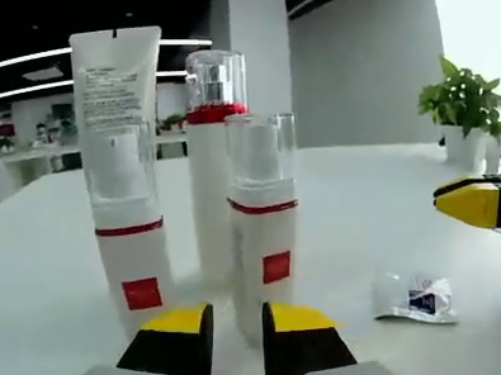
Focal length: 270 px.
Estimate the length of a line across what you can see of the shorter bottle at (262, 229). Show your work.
Real size ≈ 2.9 cm
Opposite edges: (232, 230), (294, 228)
Apparent size = √((294 − 232)² + (230 − 228)²) = 62 px
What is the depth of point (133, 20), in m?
3.40
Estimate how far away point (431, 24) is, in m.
1.61
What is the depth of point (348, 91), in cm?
276.1
